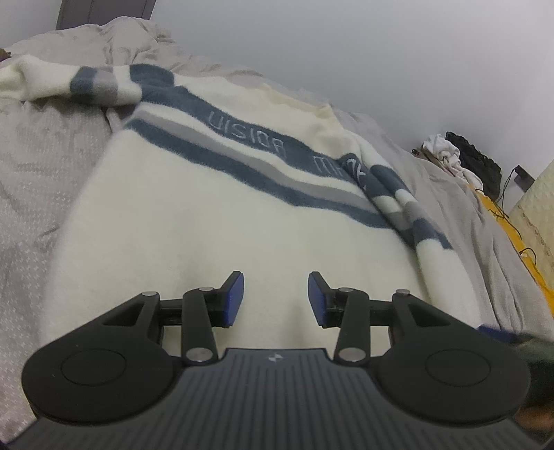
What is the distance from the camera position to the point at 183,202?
193 mm

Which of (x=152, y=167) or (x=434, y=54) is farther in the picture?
(x=434, y=54)

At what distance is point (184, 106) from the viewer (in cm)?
29.2

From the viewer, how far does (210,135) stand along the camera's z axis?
0.283m

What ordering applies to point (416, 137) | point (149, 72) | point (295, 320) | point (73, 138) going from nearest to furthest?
1. point (295, 320)
2. point (73, 138)
3. point (149, 72)
4. point (416, 137)

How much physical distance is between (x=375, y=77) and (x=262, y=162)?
3.343 ft

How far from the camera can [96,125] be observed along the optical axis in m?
0.248

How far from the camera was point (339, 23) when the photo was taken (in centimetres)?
87.4

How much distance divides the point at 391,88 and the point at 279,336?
1221mm

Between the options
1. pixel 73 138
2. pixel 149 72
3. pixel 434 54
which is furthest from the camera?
pixel 434 54

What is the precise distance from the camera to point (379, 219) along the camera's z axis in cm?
36.0

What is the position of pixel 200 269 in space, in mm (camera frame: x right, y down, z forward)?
(-50, 30, 164)

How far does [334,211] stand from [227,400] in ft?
0.925

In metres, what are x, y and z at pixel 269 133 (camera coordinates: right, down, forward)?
(-0.012, -0.132, 0.378)

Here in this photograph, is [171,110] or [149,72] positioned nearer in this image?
[171,110]

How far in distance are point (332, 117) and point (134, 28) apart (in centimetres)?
57.5

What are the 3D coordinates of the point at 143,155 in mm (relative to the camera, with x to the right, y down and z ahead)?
(-113, -56, 197)

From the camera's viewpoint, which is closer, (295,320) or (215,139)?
(295,320)

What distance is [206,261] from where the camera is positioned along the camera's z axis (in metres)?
0.172

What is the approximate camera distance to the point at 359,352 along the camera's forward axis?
6.2 centimetres

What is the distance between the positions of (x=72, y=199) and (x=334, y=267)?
0.812ft

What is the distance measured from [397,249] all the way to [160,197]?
0.285 metres

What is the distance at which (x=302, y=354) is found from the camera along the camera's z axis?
62 mm
